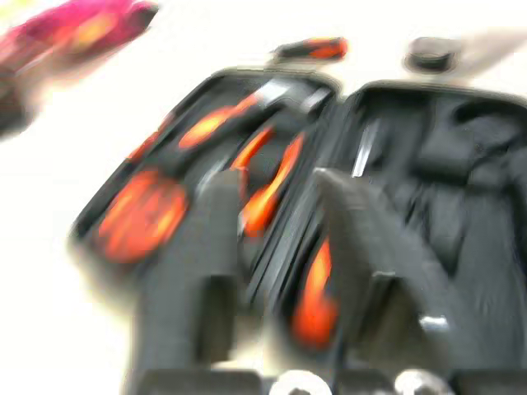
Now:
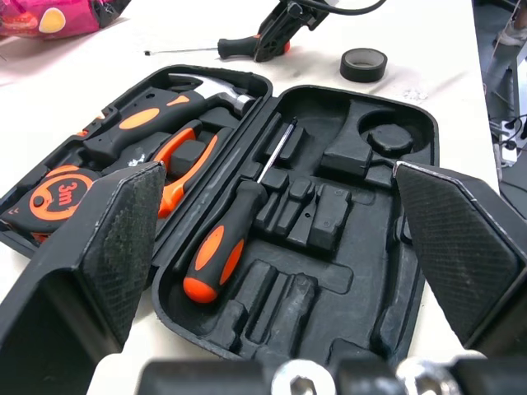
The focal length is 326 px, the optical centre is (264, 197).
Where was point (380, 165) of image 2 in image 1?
[483, 165]
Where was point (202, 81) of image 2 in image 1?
[260, 85]
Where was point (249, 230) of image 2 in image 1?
hidden
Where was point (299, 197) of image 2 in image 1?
[404, 204]
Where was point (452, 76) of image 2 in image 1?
out of view
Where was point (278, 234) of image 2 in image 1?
hidden
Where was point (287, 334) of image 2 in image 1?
hidden
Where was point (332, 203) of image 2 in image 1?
[444, 208]
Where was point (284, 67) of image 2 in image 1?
[340, 65]
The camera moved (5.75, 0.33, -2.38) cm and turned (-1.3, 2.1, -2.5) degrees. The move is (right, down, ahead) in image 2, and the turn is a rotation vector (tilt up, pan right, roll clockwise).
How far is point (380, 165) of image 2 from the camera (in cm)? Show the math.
Same point in image 1: (483, 165)
Lens distortion: small
Without the rotation = (483, 165) rotated by (1.3, -2.1, 2.5) degrees = (468, 167)
Disparity in x = 468 - 380 = 88 px
Pixels from centre = 468 - 264 = 204 px
Depth = (focal length * move right - pixels from centre * move ahead) / disparity = (326 * 5.75 - 204 * (-2.38)) / 88 = (1874.5 - (-485.52)) / 88 = 2360.02 / 88 = 26.8 cm
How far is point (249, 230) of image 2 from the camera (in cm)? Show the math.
Same point in image 1: hidden, so can't triangulate
Depth: about 22.8 cm
